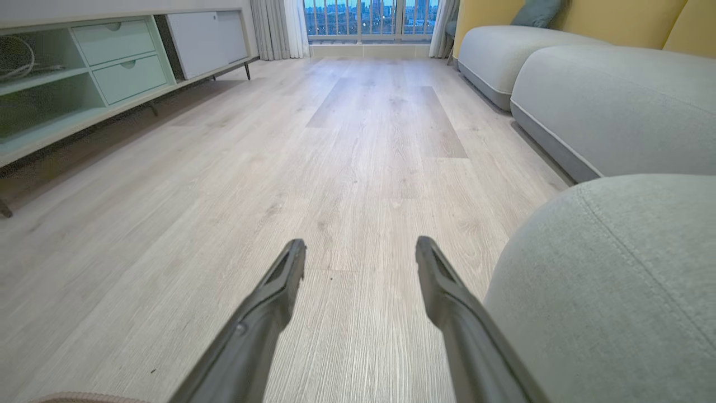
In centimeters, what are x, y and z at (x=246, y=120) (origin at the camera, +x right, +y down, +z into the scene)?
(-61.1, -44.9, 153.5)

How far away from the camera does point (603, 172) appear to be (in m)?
0.729

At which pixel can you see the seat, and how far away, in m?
(616, 291), 0.194 m

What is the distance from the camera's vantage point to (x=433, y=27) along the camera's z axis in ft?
11.067

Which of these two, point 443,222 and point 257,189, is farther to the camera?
point 257,189

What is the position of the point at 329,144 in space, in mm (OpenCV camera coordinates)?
(-122, -256, 1253)

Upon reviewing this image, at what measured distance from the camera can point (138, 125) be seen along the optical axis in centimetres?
152.4

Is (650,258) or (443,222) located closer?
(650,258)

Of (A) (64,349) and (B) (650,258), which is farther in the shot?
(A) (64,349)

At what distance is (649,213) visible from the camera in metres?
0.224

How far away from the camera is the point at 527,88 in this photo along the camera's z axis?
3.884 ft

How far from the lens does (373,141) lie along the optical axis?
1.253 meters

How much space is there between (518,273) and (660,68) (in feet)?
2.892

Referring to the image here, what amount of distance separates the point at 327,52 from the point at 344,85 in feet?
4.966

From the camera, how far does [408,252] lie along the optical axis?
68.5 centimetres

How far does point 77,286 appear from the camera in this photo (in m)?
0.619

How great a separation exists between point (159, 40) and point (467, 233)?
1679 mm

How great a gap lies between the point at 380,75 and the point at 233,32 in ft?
3.946
